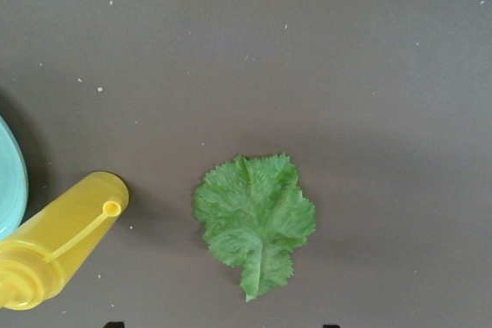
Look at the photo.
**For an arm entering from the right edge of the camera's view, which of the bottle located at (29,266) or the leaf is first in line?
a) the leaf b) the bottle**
a

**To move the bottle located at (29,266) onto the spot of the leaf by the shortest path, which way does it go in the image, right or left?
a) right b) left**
a

